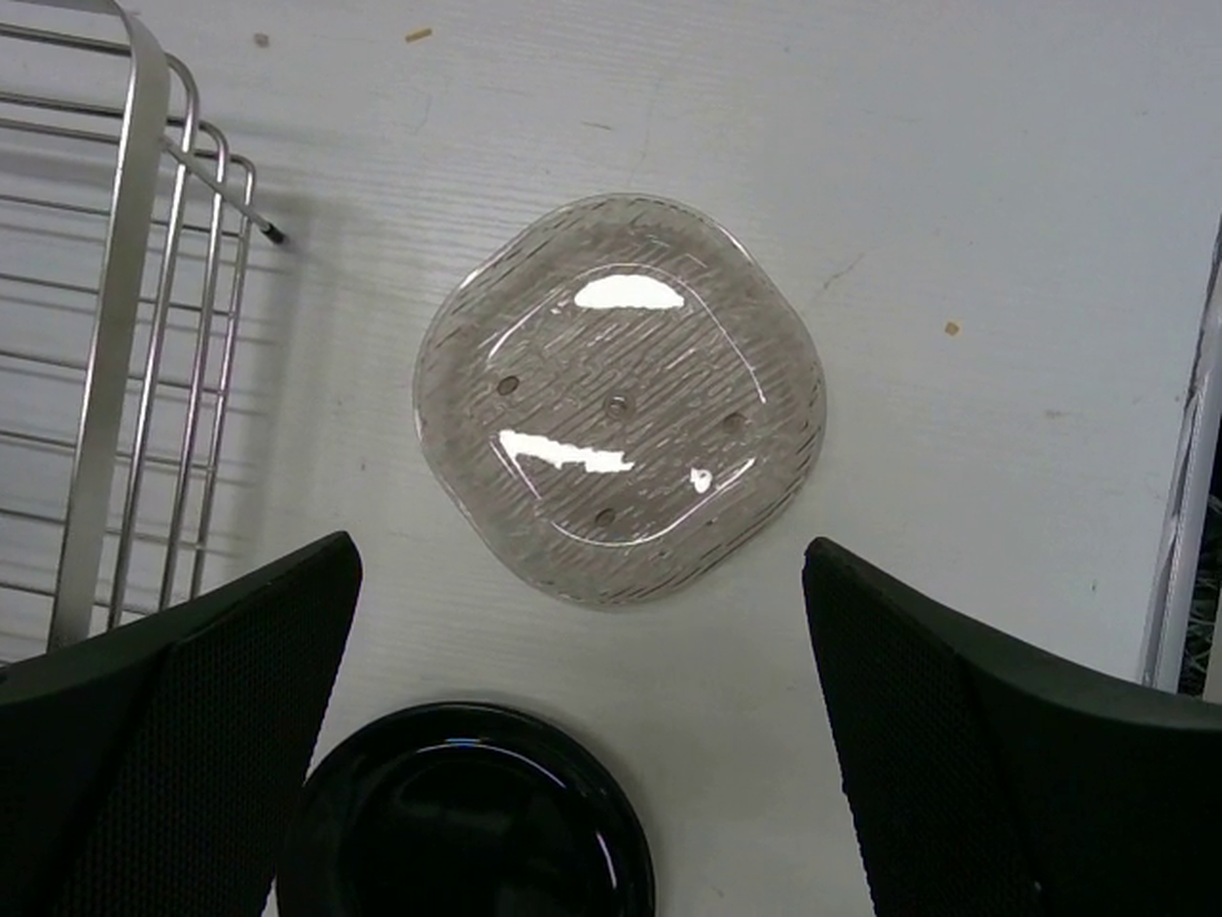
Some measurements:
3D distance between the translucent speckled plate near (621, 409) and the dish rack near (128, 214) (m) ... 0.17
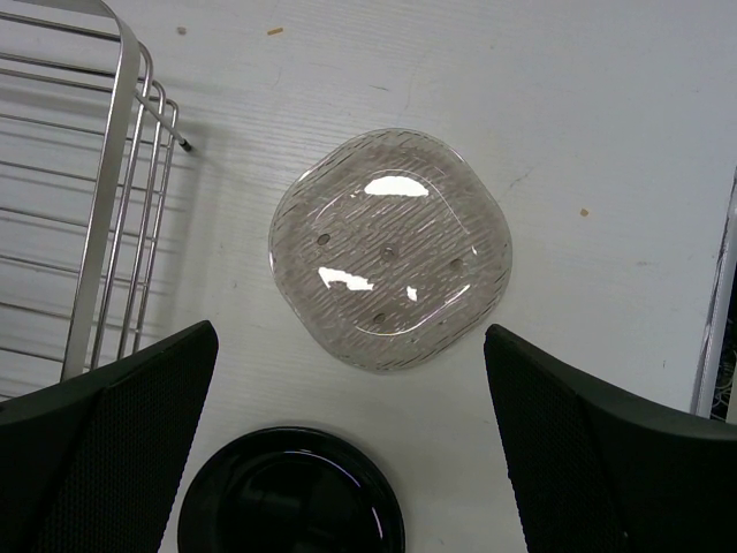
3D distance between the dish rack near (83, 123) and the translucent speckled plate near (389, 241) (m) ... 0.23
